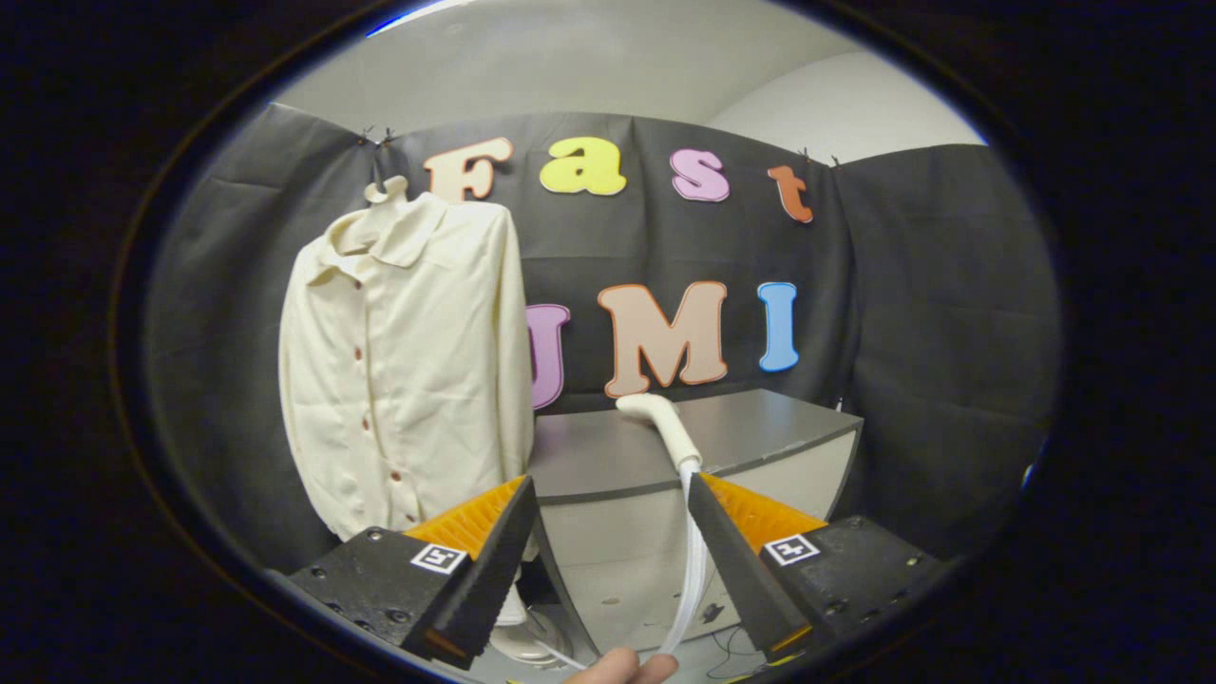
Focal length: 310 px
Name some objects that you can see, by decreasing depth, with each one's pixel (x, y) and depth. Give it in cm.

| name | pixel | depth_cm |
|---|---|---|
| colorful decorative letter | [778, 297] | 84.9 |
| colorful decorative letter | [789, 187] | 82.8 |
| colorful decorative letter | [697, 178] | 77.3 |
| colorful decorative letter | [639, 325] | 76.9 |
| colorful decorative letter | [544, 321] | 72.5 |
| colorful decorative letter | [591, 164] | 71.3 |
| colorful decorative letter | [453, 172] | 63.7 |
| cream button-up shirt | [406, 364] | 30.0 |

